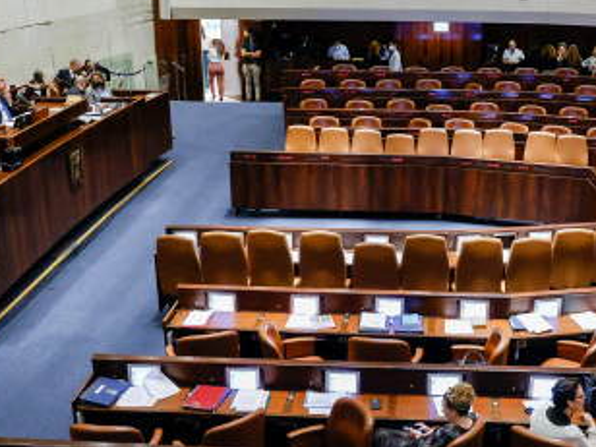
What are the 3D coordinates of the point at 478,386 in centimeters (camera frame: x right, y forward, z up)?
(118, 557, -106)

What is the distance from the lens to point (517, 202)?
1079 cm

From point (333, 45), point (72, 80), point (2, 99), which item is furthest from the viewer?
point (333, 45)

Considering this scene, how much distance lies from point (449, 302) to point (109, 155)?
20.8 feet

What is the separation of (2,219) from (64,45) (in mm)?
7655

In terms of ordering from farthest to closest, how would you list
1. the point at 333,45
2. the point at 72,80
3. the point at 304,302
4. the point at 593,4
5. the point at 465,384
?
the point at 333,45
the point at 593,4
the point at 72,80
the point at 304,302
the point at 465,384

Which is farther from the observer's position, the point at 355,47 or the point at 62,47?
the point at 355,47

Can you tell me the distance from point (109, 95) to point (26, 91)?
4.05 ft

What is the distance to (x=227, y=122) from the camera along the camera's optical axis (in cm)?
1658

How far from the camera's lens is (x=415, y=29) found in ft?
64.2

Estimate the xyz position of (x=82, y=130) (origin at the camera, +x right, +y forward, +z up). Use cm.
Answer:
(-253, 1075, 110)

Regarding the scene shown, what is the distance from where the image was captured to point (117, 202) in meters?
12.2

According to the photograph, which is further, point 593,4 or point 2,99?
point 593,4

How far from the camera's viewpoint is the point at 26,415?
22.7 ft

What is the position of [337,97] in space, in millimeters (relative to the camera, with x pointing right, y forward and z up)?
(690, 14789, 2135)

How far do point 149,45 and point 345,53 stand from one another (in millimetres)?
4166

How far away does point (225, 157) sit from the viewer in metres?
14.1

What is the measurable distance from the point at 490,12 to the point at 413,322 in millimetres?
11610

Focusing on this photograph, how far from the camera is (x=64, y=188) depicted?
10248mm

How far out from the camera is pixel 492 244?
24.7ft

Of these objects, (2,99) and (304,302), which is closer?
(304,302)

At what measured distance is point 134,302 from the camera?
29.3 feet

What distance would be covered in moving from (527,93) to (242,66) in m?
7.19
